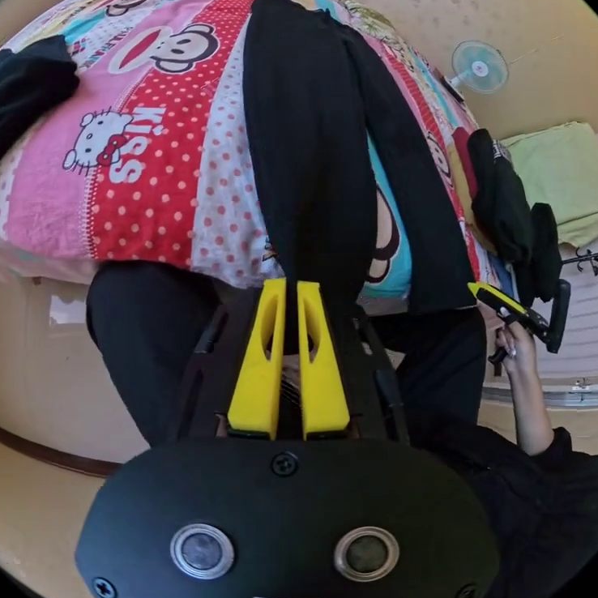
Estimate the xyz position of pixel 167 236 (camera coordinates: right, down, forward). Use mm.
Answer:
(-129, -60, 196)

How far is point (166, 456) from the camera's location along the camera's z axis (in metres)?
0.046

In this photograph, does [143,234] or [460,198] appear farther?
[460,198]

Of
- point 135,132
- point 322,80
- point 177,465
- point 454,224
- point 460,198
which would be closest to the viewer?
point 177,465

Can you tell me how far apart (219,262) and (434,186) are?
39.3 centimetres

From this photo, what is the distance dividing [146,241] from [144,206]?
0.116 feet

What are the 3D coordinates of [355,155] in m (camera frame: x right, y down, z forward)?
(0.078, -0.195, 0.270)

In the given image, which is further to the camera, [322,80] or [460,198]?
[460,198]

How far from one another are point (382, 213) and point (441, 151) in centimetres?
46.4

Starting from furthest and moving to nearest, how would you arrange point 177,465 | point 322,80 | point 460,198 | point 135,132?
point 460,198
point 322,80
point 135,132
point 177,465

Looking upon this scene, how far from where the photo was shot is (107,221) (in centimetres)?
16.9

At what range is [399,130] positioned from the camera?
32.8cm

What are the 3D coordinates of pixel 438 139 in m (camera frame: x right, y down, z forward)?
(0.434, -0.481, 0.516)

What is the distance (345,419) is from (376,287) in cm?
25.9

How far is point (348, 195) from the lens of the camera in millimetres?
260

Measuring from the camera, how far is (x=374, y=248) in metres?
0.269

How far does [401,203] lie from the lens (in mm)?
319

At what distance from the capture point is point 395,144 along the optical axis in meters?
0.325

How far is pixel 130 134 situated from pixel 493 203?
0.741 m

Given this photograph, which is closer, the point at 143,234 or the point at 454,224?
the point at 143,234

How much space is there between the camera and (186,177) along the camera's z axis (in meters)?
0.194

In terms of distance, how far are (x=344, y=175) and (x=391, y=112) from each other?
0.774 ft

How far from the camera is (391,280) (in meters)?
0.312
